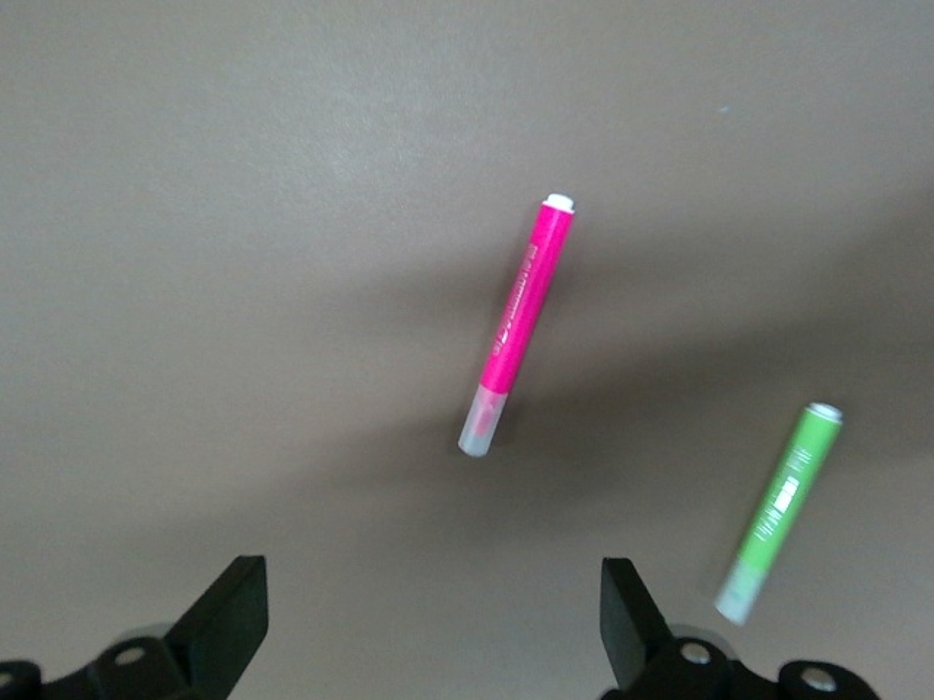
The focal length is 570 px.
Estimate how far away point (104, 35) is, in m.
0.240
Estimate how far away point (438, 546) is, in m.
0.309
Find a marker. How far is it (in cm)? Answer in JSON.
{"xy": [556, 215], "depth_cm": 25.5}
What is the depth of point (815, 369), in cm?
28.3
